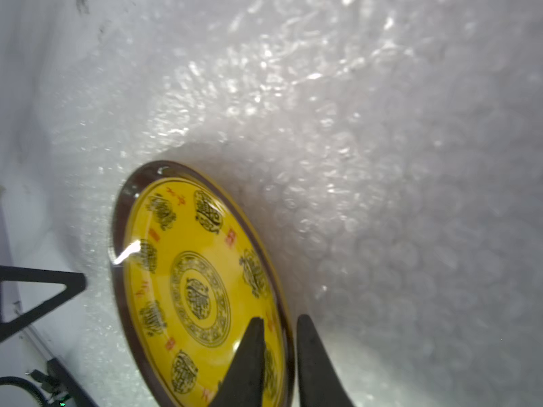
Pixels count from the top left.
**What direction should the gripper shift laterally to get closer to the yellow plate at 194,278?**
left

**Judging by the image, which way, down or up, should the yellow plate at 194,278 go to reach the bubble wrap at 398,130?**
up

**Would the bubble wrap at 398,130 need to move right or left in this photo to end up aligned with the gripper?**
left

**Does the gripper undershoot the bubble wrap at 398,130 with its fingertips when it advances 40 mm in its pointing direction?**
no

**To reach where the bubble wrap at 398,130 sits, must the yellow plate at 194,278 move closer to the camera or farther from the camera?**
closer

